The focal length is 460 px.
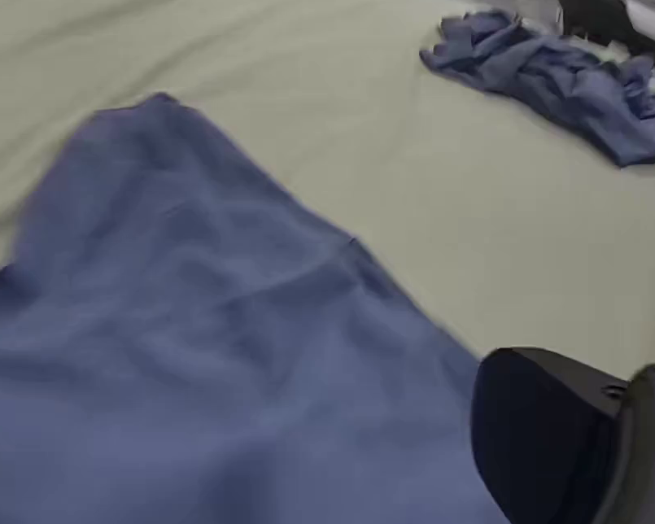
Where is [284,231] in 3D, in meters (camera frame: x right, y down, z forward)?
(-0.026, -0.018, 0.283)

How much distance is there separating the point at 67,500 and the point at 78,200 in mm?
179

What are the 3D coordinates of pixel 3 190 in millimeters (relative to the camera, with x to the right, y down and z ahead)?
(-205, -36, 244)

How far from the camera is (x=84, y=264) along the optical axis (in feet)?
0.763

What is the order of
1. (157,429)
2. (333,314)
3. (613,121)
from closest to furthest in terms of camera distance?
(157,429)
(333,314)
(613,121)

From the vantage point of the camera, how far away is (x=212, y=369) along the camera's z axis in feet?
0.716

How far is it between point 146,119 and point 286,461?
0.252 meters

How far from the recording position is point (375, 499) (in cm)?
19.8

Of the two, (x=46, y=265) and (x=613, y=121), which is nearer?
(x=46, y=265)

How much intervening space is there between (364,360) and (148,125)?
22.1cm

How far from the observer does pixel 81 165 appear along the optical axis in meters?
0.274

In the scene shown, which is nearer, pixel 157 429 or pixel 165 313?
pixel 157 429

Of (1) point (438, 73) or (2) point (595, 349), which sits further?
(1) point (438, 73)

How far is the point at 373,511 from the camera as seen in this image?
0.194 m

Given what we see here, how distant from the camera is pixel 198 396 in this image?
20.8 centimetres

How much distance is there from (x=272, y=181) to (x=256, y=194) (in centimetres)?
1.7

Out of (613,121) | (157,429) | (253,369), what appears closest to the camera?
(157,429)

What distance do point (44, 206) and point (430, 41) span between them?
0.482m

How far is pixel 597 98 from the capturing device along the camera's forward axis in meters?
0.439

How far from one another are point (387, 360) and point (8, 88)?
0.361 metres

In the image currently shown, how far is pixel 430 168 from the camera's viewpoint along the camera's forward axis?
0.356m

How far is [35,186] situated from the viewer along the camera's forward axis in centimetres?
25.4

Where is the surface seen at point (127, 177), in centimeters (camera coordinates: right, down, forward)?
(-13.0, -5.2, 27.8)
